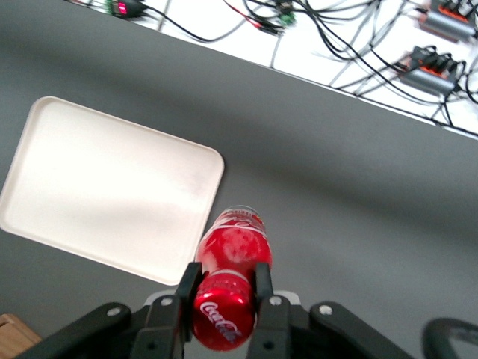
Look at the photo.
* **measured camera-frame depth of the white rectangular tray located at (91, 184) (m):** 0.545
